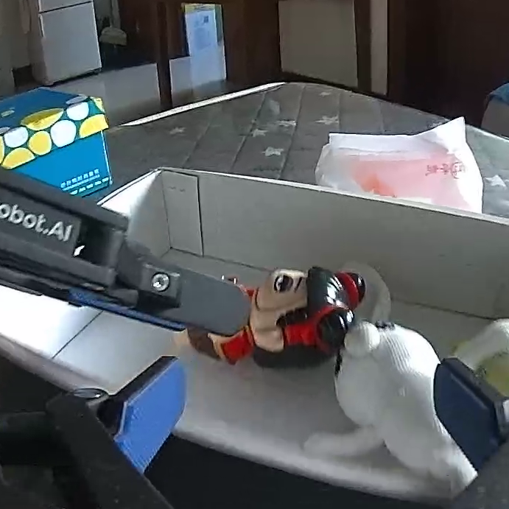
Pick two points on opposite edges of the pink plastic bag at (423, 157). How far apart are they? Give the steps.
Actual span ≈ 11.9 cm
Edges: (328, 142), (477, 166)
Span in the image = √((477 - 328)² + (166 - 142)²) = 151 px
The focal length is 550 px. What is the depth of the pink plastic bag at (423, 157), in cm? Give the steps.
Distance = focal length × actual span / span in the image = 550 × 11.9 / 151 = 43.3 cm
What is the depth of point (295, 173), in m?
0.55
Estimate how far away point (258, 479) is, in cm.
18.1
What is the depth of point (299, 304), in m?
0.27
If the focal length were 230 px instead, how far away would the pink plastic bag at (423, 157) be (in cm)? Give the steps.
Distance = focal length × actual span / span in the image = 230 × 11.9 / 151 = 18.1 cm
